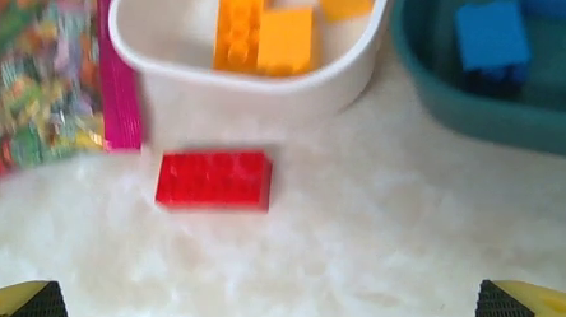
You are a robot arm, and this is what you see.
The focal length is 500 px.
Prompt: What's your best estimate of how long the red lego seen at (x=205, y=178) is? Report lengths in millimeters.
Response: 65 mm

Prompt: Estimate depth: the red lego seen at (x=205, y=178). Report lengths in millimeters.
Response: 287 mm

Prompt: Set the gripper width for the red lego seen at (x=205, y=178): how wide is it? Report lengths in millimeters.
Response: 32 mm

